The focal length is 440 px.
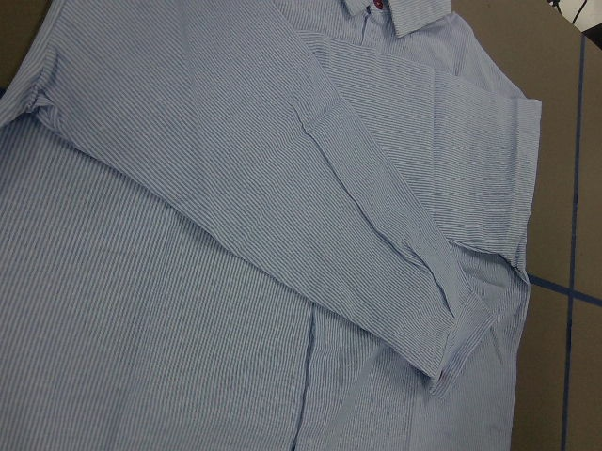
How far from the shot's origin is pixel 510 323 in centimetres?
49.7

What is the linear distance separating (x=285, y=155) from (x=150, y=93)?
0.113 m

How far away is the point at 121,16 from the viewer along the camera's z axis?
0.308 meters

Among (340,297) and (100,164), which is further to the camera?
(340,297)

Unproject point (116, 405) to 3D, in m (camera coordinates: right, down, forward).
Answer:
(-0.120, 0.115, 0.282)

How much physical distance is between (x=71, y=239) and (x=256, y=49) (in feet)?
0.676

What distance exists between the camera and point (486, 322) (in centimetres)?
46.4

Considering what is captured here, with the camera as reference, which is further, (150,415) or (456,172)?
(456,172)

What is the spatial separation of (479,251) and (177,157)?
329mm

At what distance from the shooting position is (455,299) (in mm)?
443

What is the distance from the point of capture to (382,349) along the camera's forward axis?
401 mm

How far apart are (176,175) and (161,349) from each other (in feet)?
0.404

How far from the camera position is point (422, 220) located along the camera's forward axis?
1.429ft

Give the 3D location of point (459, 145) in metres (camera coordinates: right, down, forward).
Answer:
(0.174, -0.092, 0.482)

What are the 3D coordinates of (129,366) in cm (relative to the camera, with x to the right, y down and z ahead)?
(-11.4, 9.2, 28.9)

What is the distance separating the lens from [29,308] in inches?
10.39

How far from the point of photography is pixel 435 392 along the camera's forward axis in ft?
1.378

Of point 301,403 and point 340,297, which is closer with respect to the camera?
point 301,403

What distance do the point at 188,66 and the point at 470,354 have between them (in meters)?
0.391

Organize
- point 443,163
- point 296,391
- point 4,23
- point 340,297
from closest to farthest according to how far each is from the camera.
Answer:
point 4,23, point 296,391, point 340,297, point 443,163

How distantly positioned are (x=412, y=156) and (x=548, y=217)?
0.254m

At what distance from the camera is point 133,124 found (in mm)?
301

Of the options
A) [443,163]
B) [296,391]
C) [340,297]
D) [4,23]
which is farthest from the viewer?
[443,163]
